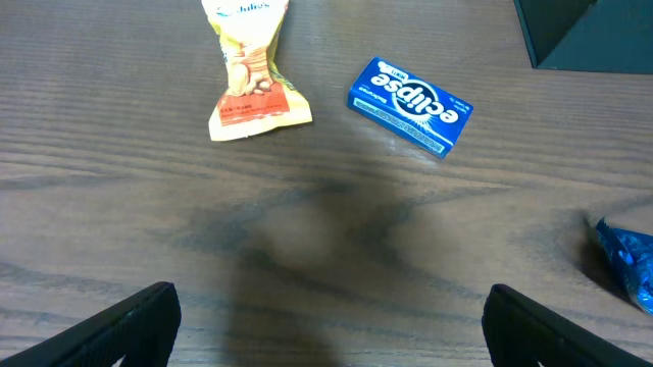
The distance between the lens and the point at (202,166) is 21.7 cm.
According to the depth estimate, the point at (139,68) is 24.5 cm from the camera.
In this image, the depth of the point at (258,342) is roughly 17.9 cm.
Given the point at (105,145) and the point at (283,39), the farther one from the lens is the point at (283,39).
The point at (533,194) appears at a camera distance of 21.9 cm.
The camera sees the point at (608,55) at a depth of 24.2 cm.
